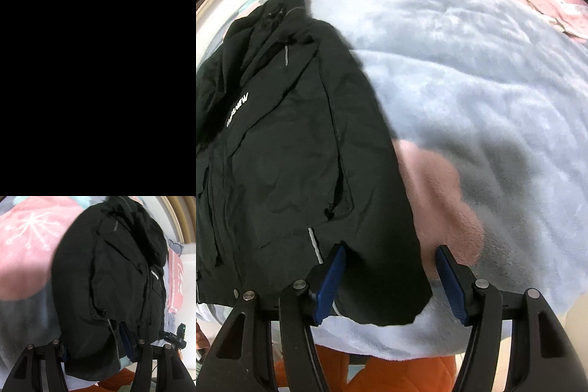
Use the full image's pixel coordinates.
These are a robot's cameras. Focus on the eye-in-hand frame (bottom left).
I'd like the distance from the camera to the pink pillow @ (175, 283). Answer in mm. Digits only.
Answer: 627
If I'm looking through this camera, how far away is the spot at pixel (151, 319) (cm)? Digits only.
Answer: 24.8
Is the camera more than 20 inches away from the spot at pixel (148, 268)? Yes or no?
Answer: no
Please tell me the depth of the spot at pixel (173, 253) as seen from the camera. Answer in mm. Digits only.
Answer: 675
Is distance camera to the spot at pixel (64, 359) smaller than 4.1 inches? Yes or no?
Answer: yes
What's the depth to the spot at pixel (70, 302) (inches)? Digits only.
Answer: 4.0
